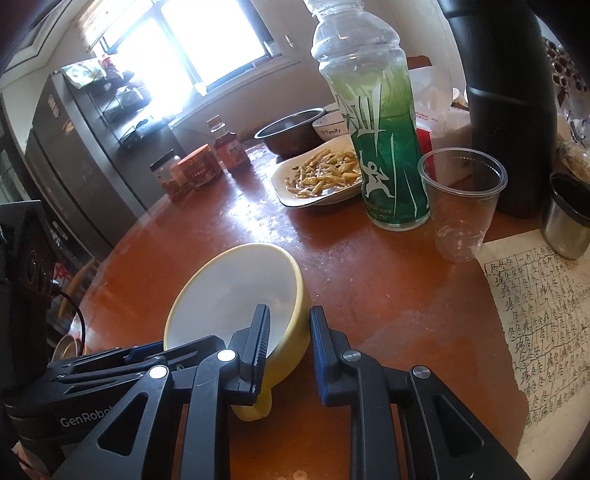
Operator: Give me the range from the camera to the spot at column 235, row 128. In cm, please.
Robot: 124.9 cm
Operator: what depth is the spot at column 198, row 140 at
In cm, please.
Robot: 129.8 cm
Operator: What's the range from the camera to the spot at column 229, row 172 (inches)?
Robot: 21.0 in
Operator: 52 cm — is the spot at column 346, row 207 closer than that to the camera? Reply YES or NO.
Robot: YES
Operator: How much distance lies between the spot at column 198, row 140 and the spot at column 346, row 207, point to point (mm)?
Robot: 1433 mm
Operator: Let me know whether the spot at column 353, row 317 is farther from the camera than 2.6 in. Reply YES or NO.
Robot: YES
